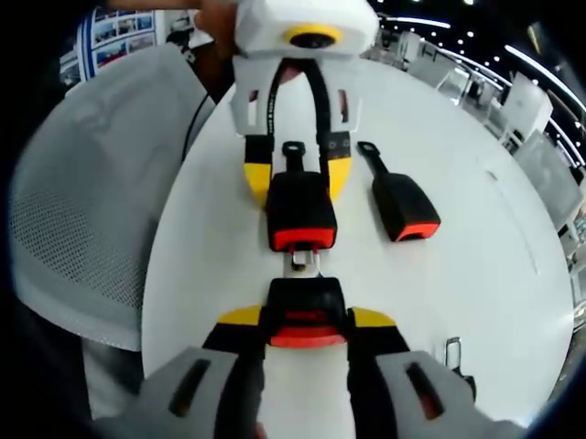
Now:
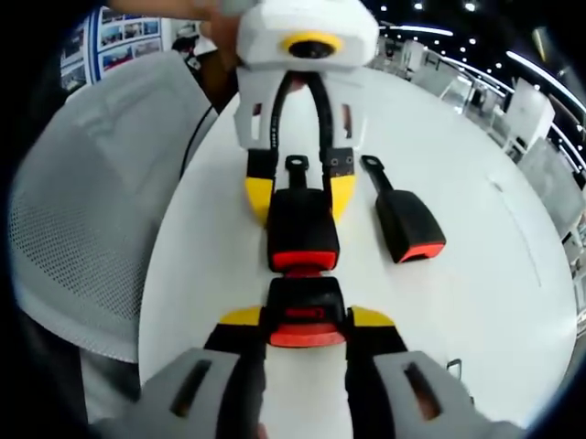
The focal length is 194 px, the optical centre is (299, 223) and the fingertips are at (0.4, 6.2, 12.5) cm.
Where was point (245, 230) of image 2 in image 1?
[244, 215]
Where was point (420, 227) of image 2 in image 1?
[416, 208]
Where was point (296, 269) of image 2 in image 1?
[296, 247]
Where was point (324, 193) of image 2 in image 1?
[321, 175]
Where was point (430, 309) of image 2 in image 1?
[426, 287]
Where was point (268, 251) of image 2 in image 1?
[268, 231]
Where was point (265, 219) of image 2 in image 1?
[264, 202]
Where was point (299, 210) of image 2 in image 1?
[298, 190]
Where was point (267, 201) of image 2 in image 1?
[266, 184]
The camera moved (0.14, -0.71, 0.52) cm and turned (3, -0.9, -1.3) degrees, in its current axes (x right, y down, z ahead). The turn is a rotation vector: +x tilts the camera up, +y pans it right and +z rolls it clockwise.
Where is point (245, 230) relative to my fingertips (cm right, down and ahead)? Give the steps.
In image 1: (244, 215)
Lens distortion: small
With the camera's turn undone = (244, 215) rotated by (-3, 0.9, 1.3) degrees = (247, 224)
Disparity in y = 224 − 230 = -6 px, too small to triangulate
Depth ≈ 16.8 cm
Right of the camera = (x − centre x) × depth / focal length = (245 − 299) × 16.8 / 194 = -4.7 cm
Down from the camera = (y − centre y) × depth / focal length = (230 − 223) × 16.8 / 194 = 0.6 cm
Offset = (right, down, depth) − fingertips = (-4.7, 0.6, 16.8) − (0.4, 6.2, 12.5) = (-5.1, -5.6, 4.3) cm
Between the fingers? no
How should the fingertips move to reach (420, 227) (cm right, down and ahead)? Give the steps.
In image 1: (416, 208)
Lens distortion: too large to triangulate
Depth ≈ 14.3 cm
Right of the camera ≈ 10.4 cm
Down from the camera ≈ 0.3 cm
Offset = (right, down, depth) − fingertips = (10.4, 0.3, 14.3) − (0.4, 6.2, 12.5) = (10.0, -5.9, 1.8) cm
Between the fingers? no
